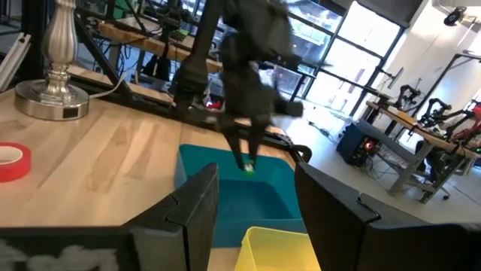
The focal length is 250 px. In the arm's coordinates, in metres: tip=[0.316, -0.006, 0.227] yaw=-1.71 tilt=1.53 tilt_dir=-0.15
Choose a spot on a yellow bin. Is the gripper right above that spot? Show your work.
Yellow bin: at (276, 251)
Going straight down, the gripper lands: below the picture
Offset right in the picture ≈ 0.123 m
Offset up in the picture ≈ 0.183 m
Picture right, in the arm's axes = (cos(yaw), sin(yaw)) = (cos(-1.71), sin(-1.71)) = (-0.139, -0.990)
Picture up, in the arm's axes = (-sin(yaw), cos(yaw)) = (0.990, -0.139)
Move = offset right × picture right + offset up × picture up = 0.123 × (-0.139, -0.990) + 0.183 × (0.990, -0.139) = (0.164, -0.147) m
Goal = tip + move = (0.316, -0.006) + (0.164, -0.147) = (0.480, -0.153) m
Distance to move = √(0.164² + (-0.147)²) = 0.220 m
Lined up (within 0.02 m)? 0.220 ≥ 0.02, so no
